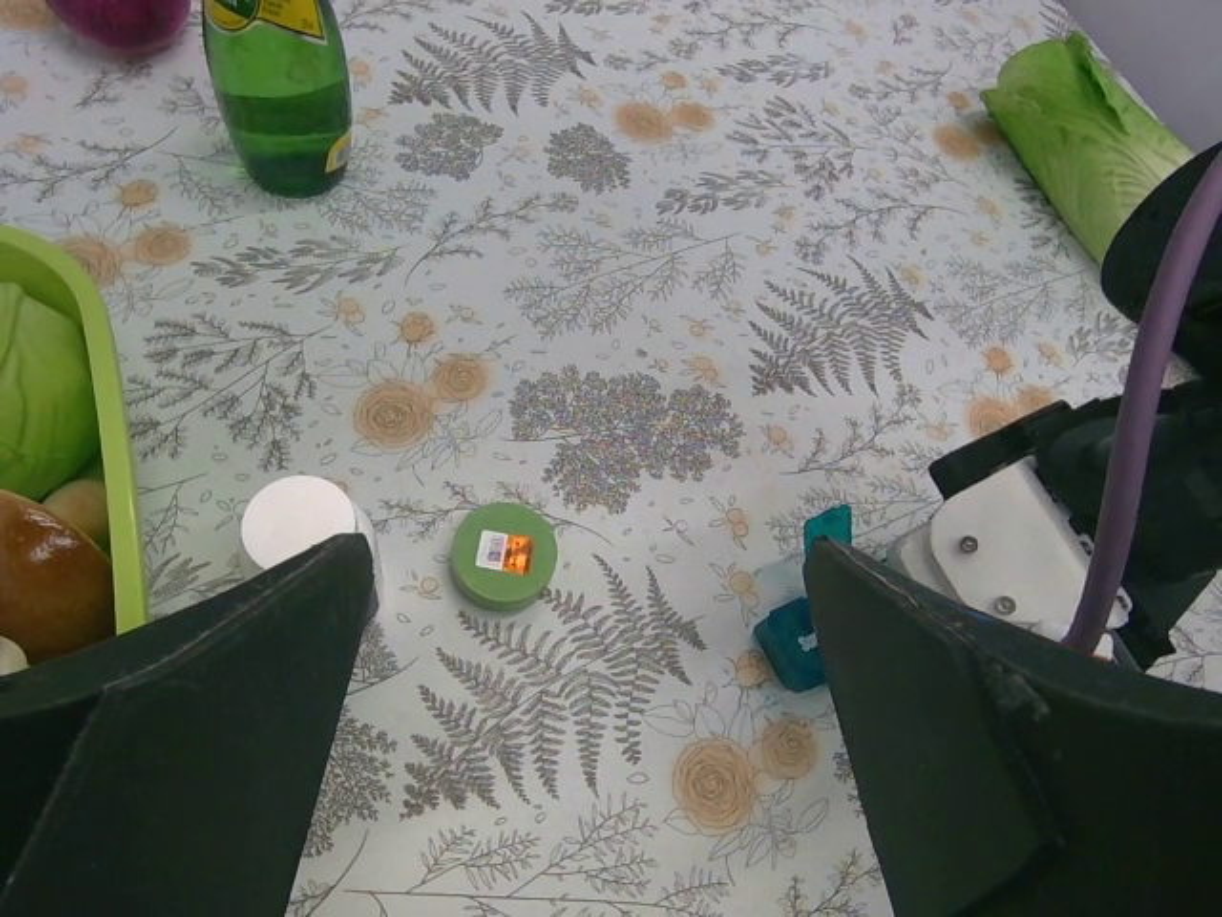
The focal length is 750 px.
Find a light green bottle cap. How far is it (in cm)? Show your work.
Pixel: (503, 553)
Opposite edges: (477, 606), (526, 508)
Apparent span = sqrt((526 - 477)^2 + (606 - 508)^2) = 110 px
Real span ≈ 5.0 cm
Distance from the camera = focal length * real span / apparent span = 750 * 5.0 / 110 = 34.1 cm
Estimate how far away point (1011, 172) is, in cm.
58.5
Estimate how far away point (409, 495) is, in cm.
36.7
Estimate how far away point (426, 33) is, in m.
0.516
